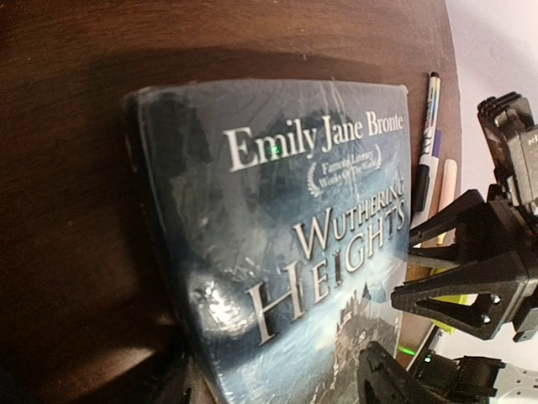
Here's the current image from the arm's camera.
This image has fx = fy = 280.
For the fingertips to be even with the pale stick at column 445, row 189, the arm must advance 0.21 m.
Along where the gripper points, the separation between its tips and the capped pen at column 428, row 139 is 0.16 m.
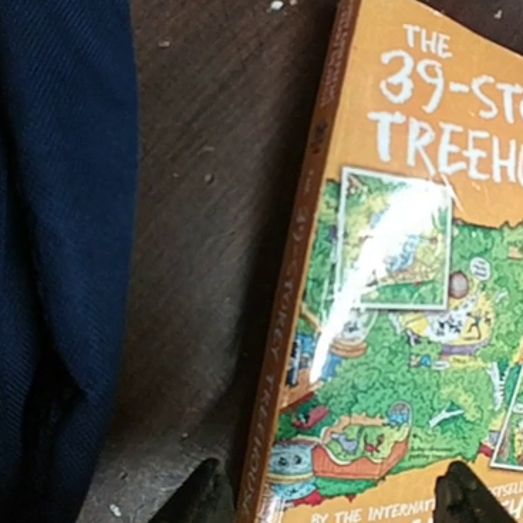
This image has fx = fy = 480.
For the fingertips to be even with the paperback book at column 459, row 310, the arm must advance 0.06 m.
